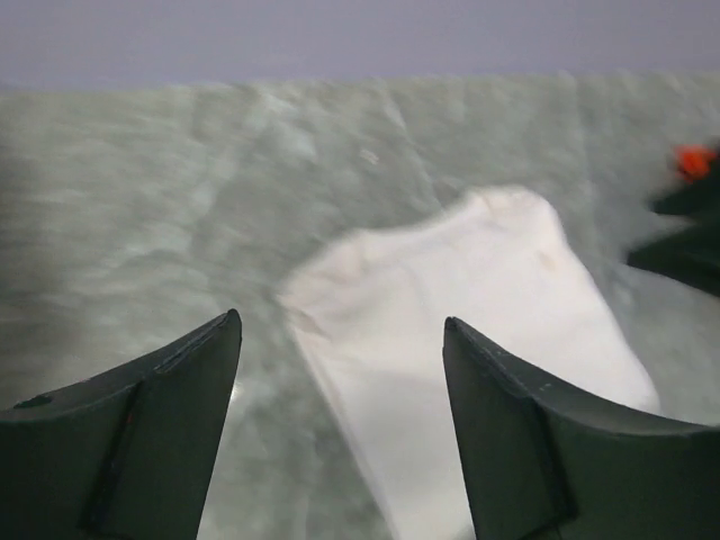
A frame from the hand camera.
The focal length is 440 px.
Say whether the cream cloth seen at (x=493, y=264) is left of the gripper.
No
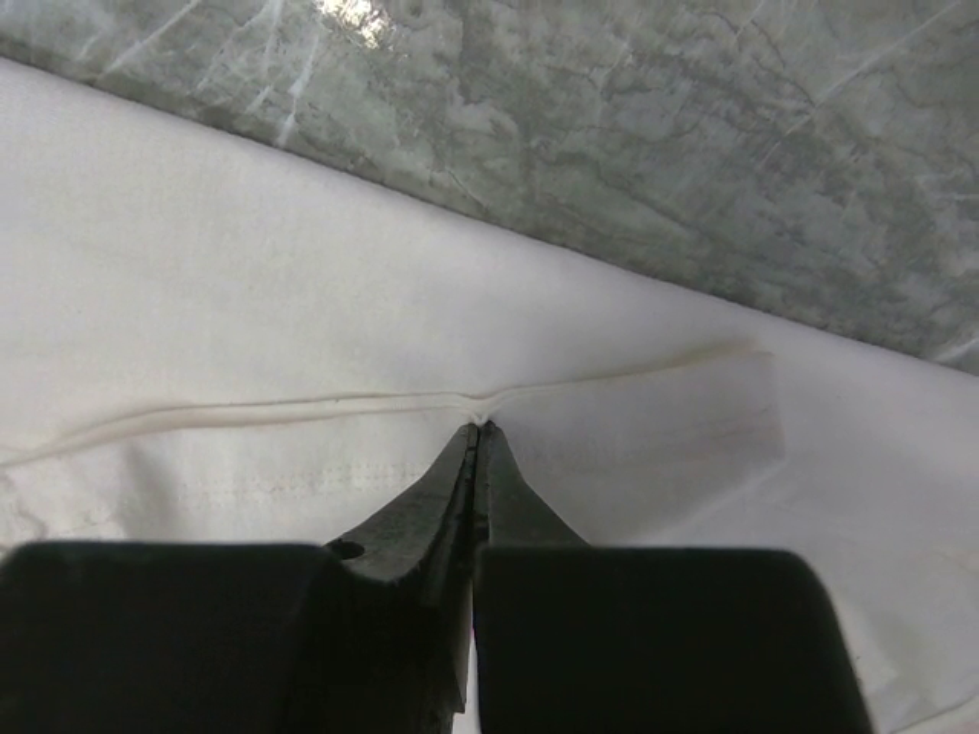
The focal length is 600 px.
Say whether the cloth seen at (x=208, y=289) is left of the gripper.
Yes
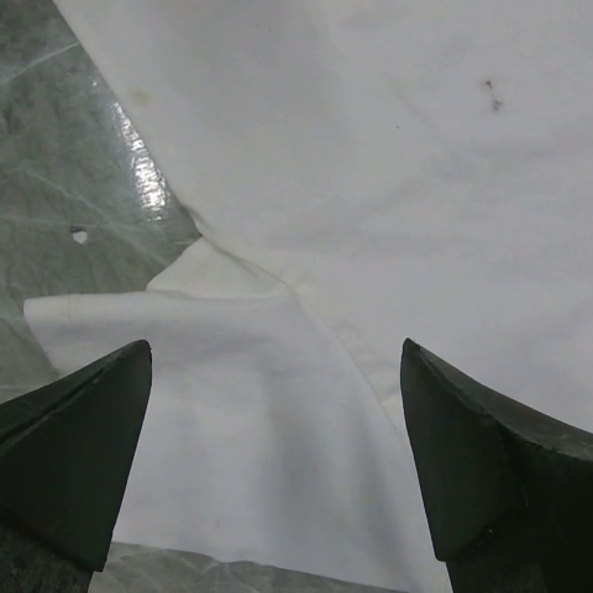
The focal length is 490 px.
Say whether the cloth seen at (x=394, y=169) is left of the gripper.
No
